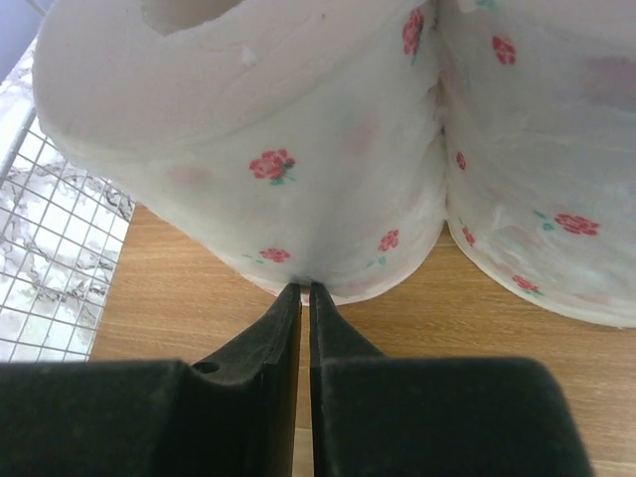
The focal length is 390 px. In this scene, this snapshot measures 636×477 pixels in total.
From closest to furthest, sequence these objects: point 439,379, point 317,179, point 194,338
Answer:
point 439,379 < point 317,179 < point 194,338

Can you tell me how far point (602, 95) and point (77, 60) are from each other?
0.350 feet

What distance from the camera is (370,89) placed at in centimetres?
7.6

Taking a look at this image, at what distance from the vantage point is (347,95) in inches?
2.91

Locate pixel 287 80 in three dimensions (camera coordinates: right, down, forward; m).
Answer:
(-0.006, -0.028, 0.068)

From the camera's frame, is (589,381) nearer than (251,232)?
No

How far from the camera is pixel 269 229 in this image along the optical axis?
0.104 meters

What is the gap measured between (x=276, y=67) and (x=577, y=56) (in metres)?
0.050

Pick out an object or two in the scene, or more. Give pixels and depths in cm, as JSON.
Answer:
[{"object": "bottom board", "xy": [199, 288], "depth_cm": 19.7}]

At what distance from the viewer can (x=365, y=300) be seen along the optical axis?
0.167m

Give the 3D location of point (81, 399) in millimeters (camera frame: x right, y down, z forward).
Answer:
(-20, 13, 32)

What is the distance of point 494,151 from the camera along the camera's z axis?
0.094 metres

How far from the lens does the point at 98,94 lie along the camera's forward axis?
0.081m

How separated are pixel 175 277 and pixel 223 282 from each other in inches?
1.17

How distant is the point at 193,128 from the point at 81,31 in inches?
1.88

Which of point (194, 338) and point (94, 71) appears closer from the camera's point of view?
point (94, 71)

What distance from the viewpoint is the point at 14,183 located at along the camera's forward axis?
282mm

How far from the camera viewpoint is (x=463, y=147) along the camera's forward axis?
10.7 cm
